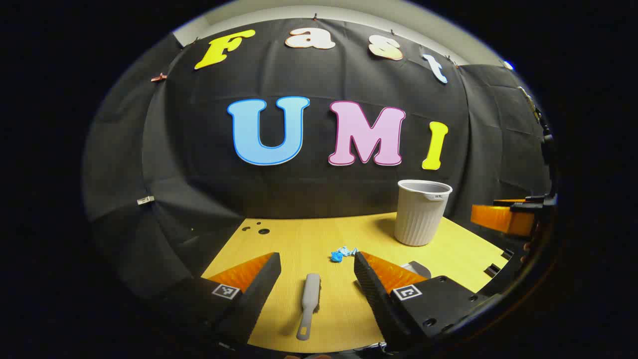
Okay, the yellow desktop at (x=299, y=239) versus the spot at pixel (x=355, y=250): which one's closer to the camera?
spot at pixel (x=355, y=250)
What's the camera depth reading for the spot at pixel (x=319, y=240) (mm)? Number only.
642
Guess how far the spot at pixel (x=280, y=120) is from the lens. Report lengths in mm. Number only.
634
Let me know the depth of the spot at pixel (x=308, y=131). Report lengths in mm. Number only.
672
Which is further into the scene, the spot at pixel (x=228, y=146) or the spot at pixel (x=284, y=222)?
spot at pixel (x=284, y=222)
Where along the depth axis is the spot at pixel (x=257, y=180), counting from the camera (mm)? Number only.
716
